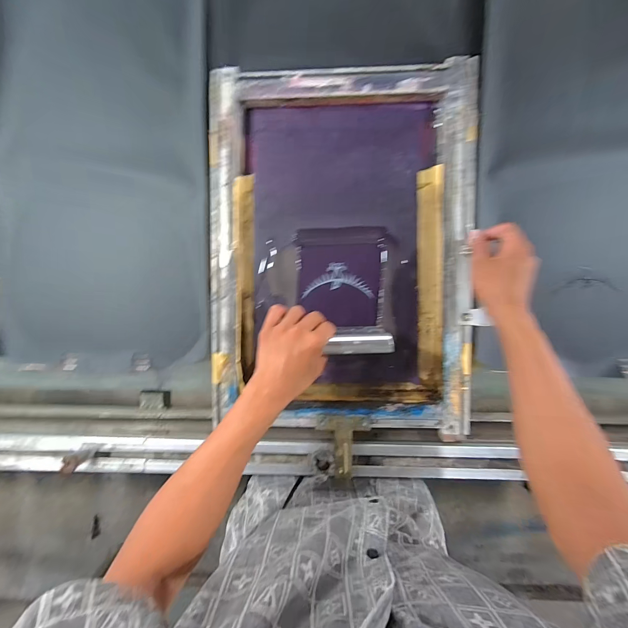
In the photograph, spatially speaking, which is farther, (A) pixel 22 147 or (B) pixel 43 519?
(B) pixel 43 519

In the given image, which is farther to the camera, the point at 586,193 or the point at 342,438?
the point at 586,193

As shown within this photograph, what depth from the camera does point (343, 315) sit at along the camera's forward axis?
0.51m

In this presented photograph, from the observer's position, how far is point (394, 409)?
493 mm

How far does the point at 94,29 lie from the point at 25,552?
6.610 ft

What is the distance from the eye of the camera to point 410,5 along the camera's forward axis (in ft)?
1.48

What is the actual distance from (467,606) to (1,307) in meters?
0.75

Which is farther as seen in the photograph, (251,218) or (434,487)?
(434,487)

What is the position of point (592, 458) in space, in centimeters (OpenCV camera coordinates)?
(26.5, 13.7, 30.2)

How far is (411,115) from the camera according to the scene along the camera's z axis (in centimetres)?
48.8

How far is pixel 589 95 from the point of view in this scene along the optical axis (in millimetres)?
504

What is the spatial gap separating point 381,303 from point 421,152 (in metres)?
0.25

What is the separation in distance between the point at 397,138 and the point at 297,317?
33.0 cm

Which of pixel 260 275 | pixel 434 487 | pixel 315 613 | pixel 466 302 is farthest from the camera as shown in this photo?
pixel 434 487

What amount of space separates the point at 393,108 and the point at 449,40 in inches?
4.52

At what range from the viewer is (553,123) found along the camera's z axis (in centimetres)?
50.9

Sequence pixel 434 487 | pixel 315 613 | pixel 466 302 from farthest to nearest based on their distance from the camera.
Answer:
1. pixel 434 487
2. pixel 466 302
3. pixel 315 613

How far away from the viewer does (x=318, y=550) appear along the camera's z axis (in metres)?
0.29

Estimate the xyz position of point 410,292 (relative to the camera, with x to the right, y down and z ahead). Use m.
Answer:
(0.155, -0.034, 0.506)

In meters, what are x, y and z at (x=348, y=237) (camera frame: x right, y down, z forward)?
(0.057, -0.126, 0.515)

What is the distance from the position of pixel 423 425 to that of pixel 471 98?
494mm

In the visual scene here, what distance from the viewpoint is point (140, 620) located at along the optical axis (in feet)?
0.74

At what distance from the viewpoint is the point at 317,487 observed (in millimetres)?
517
